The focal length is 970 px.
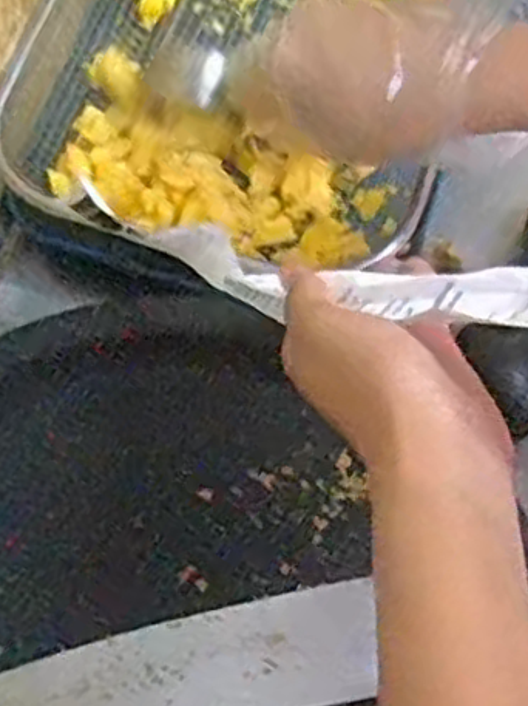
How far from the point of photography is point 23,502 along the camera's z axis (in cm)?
45.5

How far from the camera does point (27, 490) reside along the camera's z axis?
45.6 centimetres

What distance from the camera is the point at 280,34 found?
439mm

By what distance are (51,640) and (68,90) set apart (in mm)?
286

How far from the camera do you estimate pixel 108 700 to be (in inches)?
15.55

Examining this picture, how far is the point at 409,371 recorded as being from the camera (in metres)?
0.316

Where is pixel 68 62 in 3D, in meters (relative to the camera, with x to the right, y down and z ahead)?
(-0.103, -0.152, 0.539)

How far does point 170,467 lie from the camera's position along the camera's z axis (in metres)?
0.458

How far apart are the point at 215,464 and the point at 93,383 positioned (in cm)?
6.8

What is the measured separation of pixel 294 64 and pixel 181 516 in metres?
0.209

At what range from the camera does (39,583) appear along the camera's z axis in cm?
44.7

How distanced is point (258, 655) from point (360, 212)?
0.243 m

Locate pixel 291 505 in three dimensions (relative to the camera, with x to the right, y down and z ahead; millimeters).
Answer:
(13, 72, 449)

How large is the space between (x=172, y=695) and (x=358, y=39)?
0.285 metres

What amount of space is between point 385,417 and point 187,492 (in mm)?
173

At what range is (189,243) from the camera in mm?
418

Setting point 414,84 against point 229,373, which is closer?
point 414,84

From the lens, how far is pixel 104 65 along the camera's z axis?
0.535 meters

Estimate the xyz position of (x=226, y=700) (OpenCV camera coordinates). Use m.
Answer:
(-0.016, 0.143, 0.387)
